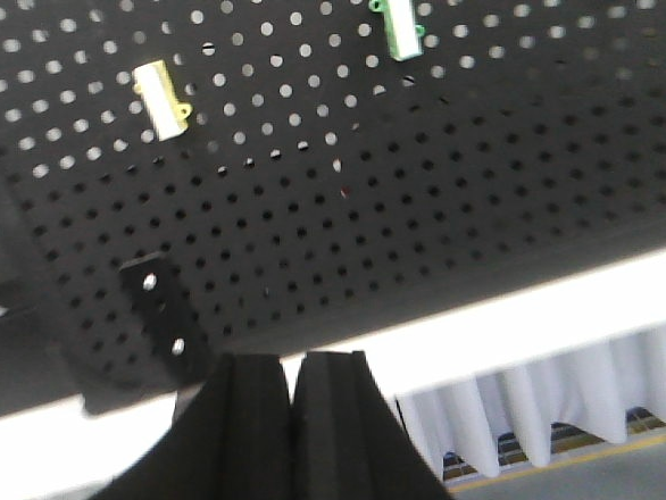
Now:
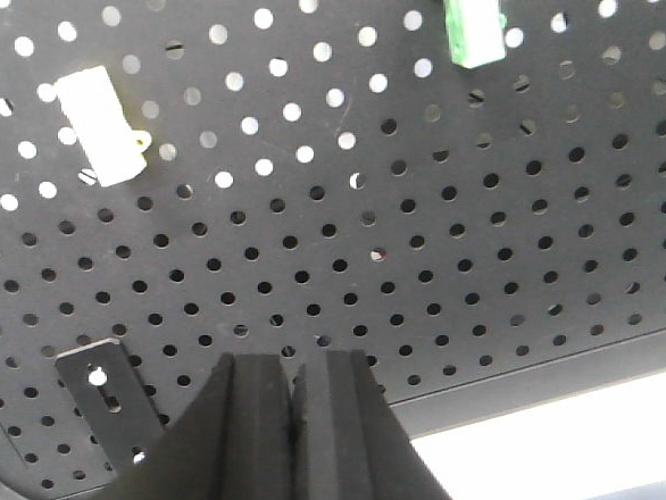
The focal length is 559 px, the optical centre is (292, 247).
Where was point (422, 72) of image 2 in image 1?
[371, 64]
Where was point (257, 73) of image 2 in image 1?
[262, 64]
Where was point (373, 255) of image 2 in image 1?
[342, 192]
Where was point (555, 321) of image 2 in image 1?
[472, 241]
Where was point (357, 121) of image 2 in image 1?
[329, 96]
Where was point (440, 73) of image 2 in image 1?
[383, 64]
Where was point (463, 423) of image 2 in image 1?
[411, 321]
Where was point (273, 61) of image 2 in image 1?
[273, 57]
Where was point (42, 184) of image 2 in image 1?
[117, 141]
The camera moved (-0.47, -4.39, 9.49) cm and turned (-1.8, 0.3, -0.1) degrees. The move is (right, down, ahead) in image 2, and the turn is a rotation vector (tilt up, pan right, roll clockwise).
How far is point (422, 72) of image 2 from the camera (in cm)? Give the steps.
Same point in image 1: (371, 64)
Lens distortion: small
With the camera's turn undone = (371, 64) rotated by (1.8, -0.3, 0.1) degrees = (369, 45)
Parallax in x = 369 - 422 = -53 px
Pixels from centre = 369 - 292 = 77 px
Depth = (focal length · move right - pixels from centre · move ahead) / parallax = (559 · (-0.47) - 77 · 9.49) / (-53) = (-262.73 - 730.73) / (-53) = -993.46 / (-53) = 18.7 cm
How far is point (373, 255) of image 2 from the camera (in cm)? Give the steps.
Same point in image 1: (342, 192)
Lens distortion: small
With the camera's turn undone = (342, 192) rotated by (1.8, -0.3, 0.1) degrees = (339, 174)
Parallax in y = 174 - 255 = -81 px
Pixels from centre = 174 - 247 = -73 px
Depth = (focal length · move down - pixels from centre · move ahead) / parallax = (559 · (-4.39) - (-73) · 9.49) / (-81) = (-2454.01 - (-692.77)) / (-81) = -1761.24 / (-81) = 21.7 cm
